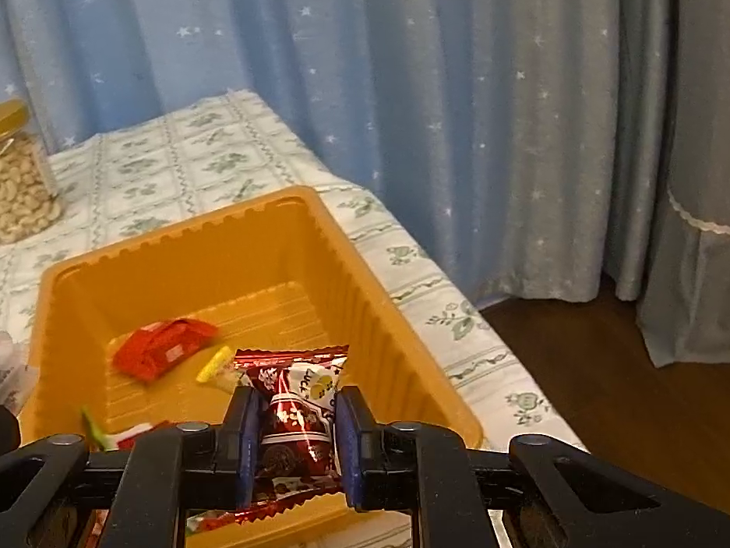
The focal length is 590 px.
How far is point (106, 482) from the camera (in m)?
0.084
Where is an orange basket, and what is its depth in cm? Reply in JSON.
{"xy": [269, 268], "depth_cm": 43.9}
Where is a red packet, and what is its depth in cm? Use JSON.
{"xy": [156, 346], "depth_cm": 37.8}
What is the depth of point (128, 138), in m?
0.798
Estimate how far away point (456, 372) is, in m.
0.337
